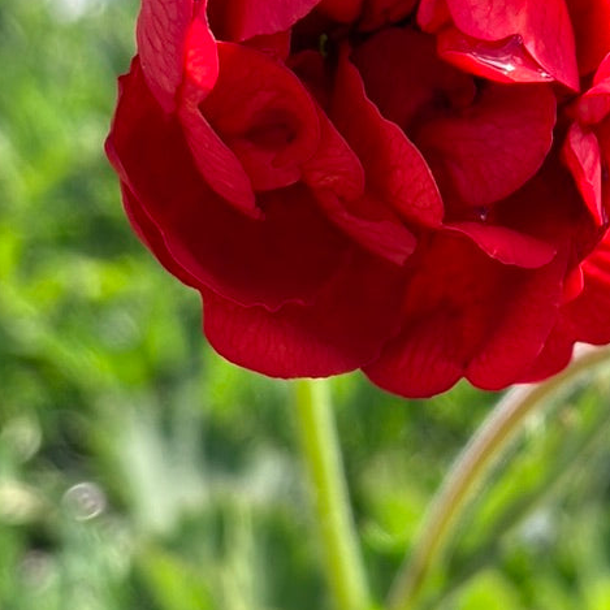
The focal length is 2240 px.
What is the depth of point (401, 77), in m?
0.135
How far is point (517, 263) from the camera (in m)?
0.128
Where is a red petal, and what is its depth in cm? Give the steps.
Pixel: (219, 224)
Opposite edges: (107, 139), (354, 286)
Span in pixels = √((354 - 107)² + (286 - 139)²) = 287 px
Real span ≈ 1.7 cm
Distance from the camera = focal length · real span / span in pixels = 2240 · 1.7 / 287 = 13.3 cm
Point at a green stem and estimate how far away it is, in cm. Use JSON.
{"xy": [515, 422], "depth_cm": 15.8}
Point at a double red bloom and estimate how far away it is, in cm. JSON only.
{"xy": [422, 102], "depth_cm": 13.5}
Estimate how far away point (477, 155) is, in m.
0.131
